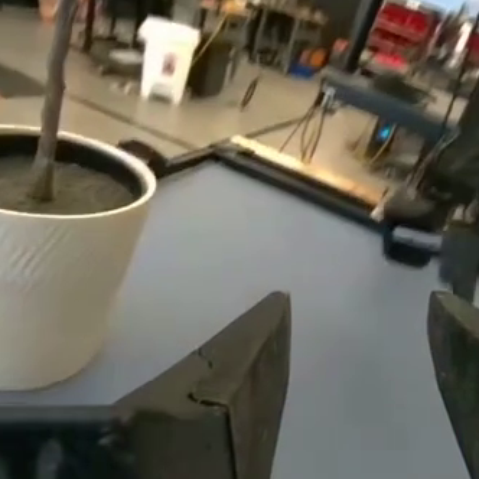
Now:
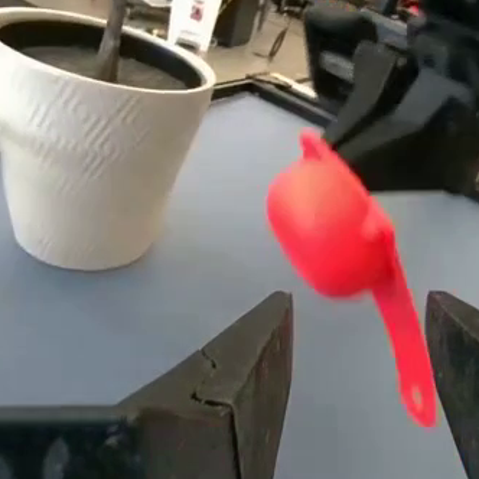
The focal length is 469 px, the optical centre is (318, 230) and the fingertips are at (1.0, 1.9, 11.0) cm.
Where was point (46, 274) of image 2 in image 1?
out of view
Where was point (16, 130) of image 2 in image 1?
out of view
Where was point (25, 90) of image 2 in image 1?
out of view
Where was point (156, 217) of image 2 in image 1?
[103, 324]
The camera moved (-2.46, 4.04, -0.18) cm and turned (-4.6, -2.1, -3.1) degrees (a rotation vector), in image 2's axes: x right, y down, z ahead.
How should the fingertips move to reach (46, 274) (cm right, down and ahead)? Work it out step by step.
Match in image 1: out of view, so can't triangulate
Estimated depth ≈ 29.9 cm
Right of the camera ≈ -17.5 cm
Down from the camera ≈ 2.9 cm
Offset = (right, down, depth) − fingertips = (-17.5, 2.9, 29.9) − (1.0, 1.9, 11.0) = (-18.5, 1.0, 18.9) cm
Between the fingers? no
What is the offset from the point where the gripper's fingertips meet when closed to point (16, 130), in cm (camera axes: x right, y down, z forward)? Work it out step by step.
Match in image 1: out of view, so can't triangulate
Estimated depth ≈ 25.3 cm
Right of the camera ≈ -16.5 cm
Down from the camera ≈ -5.4 cm
Offset = (right, down, depth) − fingertips = (-16.5, -5.4, 25.3) − (1.0, 1.9, 11.0) = (-17.5, -7.3, 14.3) cm
Between the fingers? no
